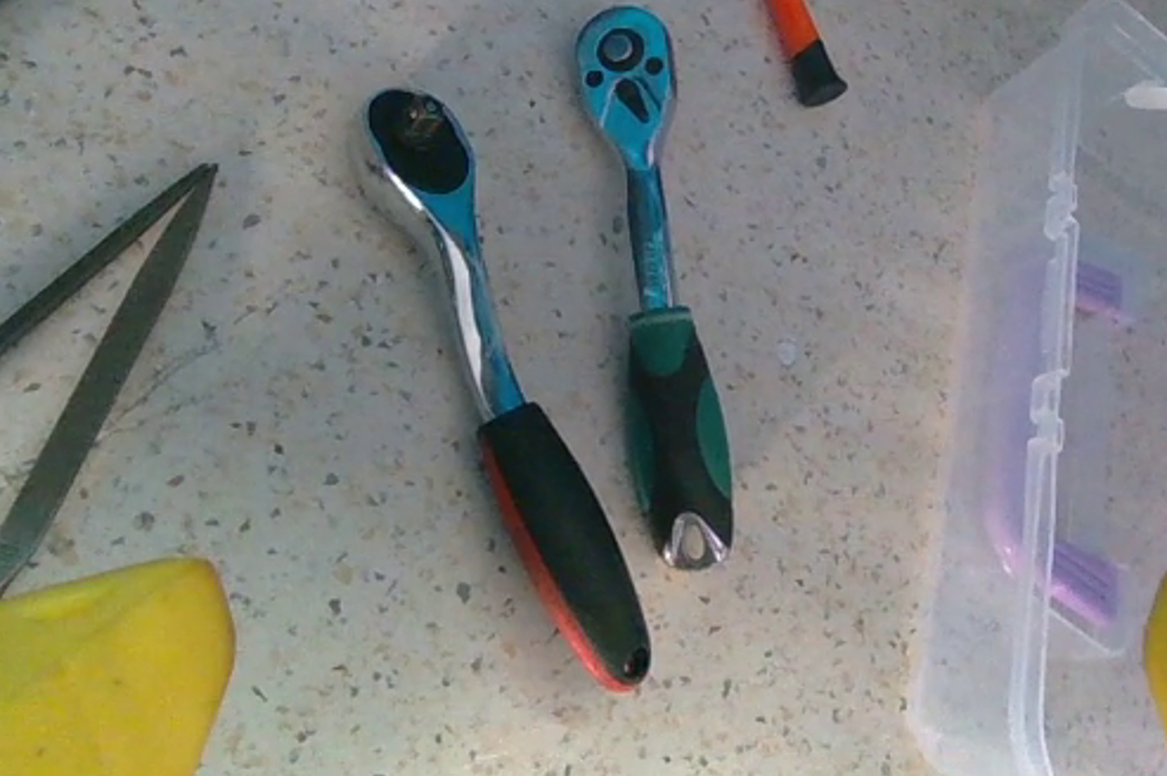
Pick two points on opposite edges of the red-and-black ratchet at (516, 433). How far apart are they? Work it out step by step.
True span ≈ 14.6 cm
Edges: (388, 92), (613, 690)
Span in the image = √((613 − 388)² + (690 − 92)²) = 639 px
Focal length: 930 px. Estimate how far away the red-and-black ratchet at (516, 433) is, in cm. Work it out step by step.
Depth = focal length × true span ÷ span in the image = 930 × 14.6 ÷ 639 = 21.2 cm
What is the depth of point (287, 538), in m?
0.19
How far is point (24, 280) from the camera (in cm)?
18.2
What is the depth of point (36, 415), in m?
0.18
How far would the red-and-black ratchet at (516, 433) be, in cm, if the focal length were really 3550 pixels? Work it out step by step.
Depth = focal length × true span ÷ span in the image = 3550 × 14.6 ÷ 639 = 81.1 cm
